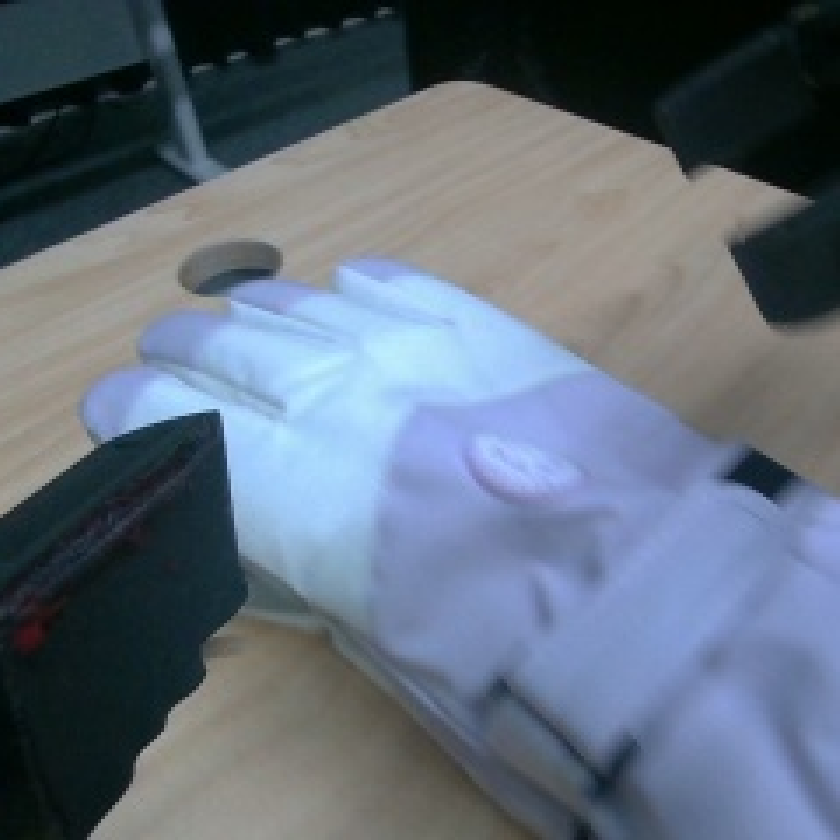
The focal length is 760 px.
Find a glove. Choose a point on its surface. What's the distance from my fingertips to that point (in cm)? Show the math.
Where the fingertips would meet: at (594, 463), depth ≈ 11.2 cm
Glove: at (670, 638), depth ≈ 15.4 cm
Ahead = object depth − fingertip depth = 15.4 − 11.2 = 4.2 cm
Right of the fingertips ≈ 2.0 cm
Down from the fingertips ≈ 3.8 cm
Distance = √(ahead² + right² + down²) = √(4.2² + 2.0² + 3.8²) = 6.0 cm
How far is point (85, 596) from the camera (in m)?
0.063
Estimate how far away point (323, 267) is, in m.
0.372
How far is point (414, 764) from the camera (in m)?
0.206
